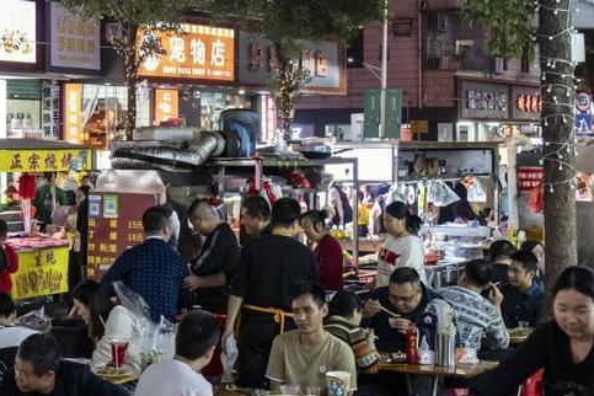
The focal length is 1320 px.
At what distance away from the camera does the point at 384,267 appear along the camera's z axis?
49.5 ft

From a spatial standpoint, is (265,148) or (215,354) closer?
(215,354)

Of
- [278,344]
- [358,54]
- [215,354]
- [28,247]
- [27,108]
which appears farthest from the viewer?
[358,54]

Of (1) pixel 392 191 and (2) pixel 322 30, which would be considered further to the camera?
(2) pixel 322 30

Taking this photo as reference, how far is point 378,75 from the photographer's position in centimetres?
5070

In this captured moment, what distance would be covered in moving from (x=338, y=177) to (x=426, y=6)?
30.6 meters

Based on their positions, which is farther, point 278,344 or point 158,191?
point 158,191

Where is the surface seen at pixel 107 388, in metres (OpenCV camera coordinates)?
(-1.16, 1.17, 8.03)

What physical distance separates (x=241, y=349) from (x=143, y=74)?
807 inches

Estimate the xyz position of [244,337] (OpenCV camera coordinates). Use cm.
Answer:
(-46, 123, 1165)

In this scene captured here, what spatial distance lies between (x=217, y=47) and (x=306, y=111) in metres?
15.9

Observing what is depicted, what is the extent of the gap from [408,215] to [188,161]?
146 inches

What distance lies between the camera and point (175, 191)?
58.6 feet

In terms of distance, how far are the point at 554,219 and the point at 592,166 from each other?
4834mm

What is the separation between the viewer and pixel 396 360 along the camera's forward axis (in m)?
11.2

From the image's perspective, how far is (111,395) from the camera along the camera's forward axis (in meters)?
7.96

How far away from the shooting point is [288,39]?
35607 mm

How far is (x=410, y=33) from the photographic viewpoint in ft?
168

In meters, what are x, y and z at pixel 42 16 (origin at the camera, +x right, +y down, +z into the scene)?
(-5.64, -4.04, 29.22)

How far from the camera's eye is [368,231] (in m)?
23.8

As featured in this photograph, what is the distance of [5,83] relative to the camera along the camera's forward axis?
29.0 meters

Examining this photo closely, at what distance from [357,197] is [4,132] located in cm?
1158

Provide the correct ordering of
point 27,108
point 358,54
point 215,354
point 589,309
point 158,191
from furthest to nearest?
point 358,54, point 27,108, point 158,191, point 215,354, point 589,309
